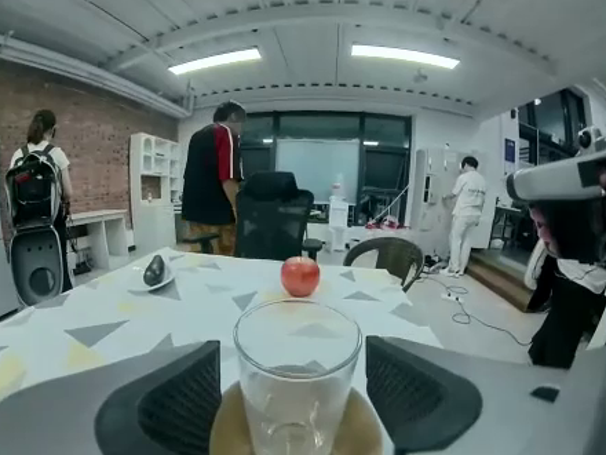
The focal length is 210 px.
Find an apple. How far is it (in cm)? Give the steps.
Location: (300, 273)
Edges: (281, 277), (318, 277)
Apparent size = 318 - 281 = 37 px
True size ≈ 7.1 cm
Depth = focal length × true size / apparent size = 210 × 7.1 / 37 = 40.3 cm
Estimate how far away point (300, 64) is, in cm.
256.2
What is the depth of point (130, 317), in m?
0.282
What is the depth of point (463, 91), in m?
2.506
